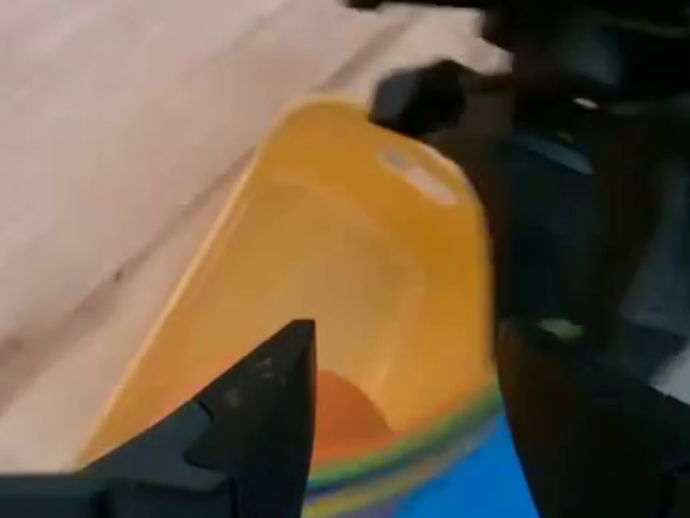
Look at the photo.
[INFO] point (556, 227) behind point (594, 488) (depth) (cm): 8.0
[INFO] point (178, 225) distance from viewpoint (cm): 30.2
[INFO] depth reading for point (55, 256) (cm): 27.9
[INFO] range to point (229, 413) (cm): 7.0
